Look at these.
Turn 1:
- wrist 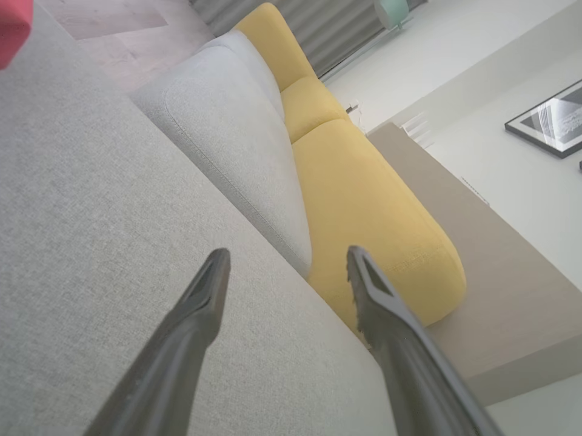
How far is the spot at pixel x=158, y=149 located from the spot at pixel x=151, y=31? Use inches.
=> 67.3
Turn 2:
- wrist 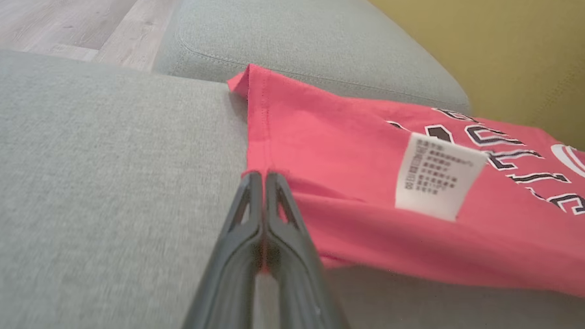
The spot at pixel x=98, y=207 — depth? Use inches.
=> 6.2
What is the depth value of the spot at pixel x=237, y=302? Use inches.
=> 2.5
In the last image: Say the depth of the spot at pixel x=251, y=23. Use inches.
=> 19.9
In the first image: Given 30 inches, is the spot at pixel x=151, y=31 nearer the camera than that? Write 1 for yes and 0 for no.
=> 0
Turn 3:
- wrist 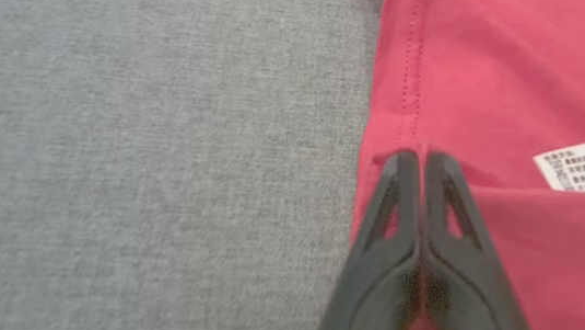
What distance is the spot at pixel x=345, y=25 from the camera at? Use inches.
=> 7.9
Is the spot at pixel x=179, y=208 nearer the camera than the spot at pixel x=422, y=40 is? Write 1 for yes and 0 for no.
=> 1
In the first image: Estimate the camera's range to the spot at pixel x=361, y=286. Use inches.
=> 3.5
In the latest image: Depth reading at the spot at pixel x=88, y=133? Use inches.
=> 6.7
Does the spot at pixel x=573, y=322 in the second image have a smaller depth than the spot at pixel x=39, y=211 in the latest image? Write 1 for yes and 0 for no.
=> 0
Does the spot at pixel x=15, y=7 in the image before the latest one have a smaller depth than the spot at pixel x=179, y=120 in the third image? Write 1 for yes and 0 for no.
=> 0
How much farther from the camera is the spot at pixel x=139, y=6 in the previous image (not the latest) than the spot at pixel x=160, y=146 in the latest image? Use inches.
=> 47.5
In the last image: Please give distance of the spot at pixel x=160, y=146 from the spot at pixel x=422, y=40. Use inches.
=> 3.7
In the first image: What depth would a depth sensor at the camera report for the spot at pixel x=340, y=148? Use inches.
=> 51.7
